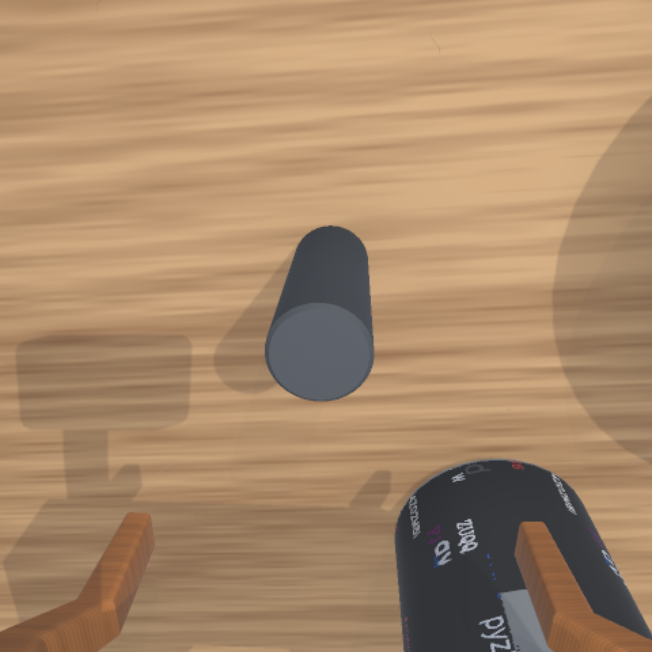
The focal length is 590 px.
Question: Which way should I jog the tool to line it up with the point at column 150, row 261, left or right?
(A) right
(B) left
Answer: B

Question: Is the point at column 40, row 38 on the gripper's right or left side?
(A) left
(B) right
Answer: A

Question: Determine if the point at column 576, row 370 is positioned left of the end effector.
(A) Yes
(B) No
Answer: B

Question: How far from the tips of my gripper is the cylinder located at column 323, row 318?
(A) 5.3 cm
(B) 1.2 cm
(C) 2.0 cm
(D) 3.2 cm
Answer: A

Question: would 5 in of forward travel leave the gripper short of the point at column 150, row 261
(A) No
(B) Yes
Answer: A

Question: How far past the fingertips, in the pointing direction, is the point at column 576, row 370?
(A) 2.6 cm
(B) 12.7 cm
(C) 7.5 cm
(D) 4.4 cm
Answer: C

